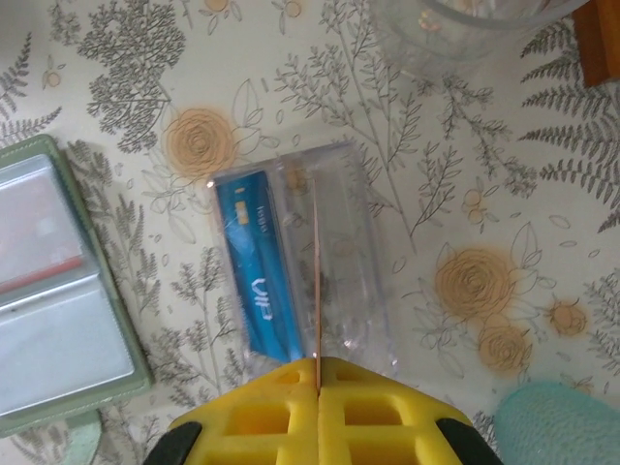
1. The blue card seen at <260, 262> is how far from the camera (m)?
0.182m.
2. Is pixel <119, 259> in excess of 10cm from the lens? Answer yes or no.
Yes.
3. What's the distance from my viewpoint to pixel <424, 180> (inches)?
8.2in.
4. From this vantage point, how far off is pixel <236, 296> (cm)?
22.0cm.
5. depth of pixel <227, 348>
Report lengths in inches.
8.8in.
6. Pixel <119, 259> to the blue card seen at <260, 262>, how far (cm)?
9.6cm.
